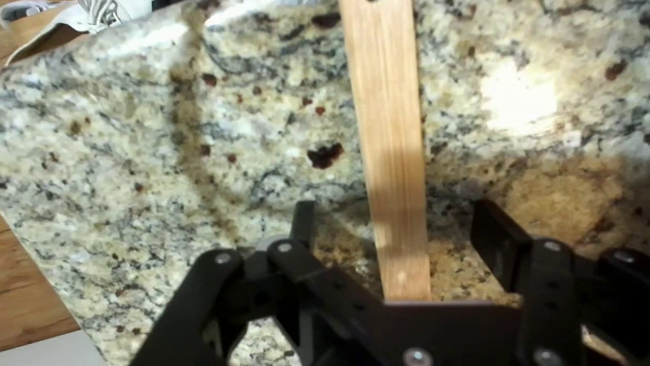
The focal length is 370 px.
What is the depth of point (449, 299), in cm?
17.5
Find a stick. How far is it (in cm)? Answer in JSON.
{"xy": [378, 22], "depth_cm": 12.7}
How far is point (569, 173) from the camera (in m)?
0.154
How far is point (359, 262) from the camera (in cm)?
16.8
